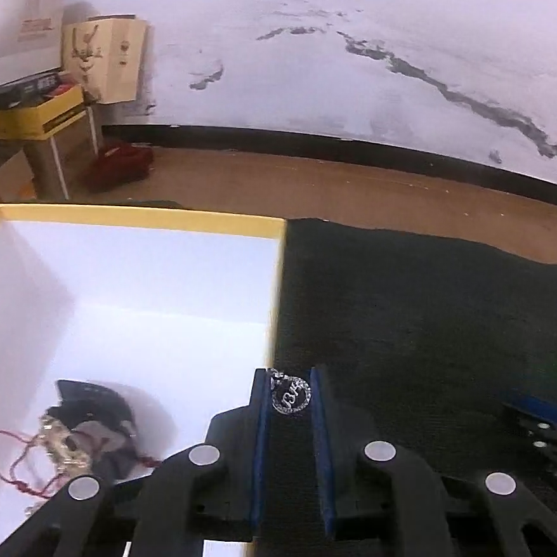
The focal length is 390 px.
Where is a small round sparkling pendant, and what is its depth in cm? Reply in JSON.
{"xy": [292, 399], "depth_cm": 12.6}
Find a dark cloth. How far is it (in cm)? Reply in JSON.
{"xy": [443, 315], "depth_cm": 34.7}
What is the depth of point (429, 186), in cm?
146.5
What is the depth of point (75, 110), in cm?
106.4
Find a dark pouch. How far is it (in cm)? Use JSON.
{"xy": [96, 410], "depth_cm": 22.2}
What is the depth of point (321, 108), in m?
1.40
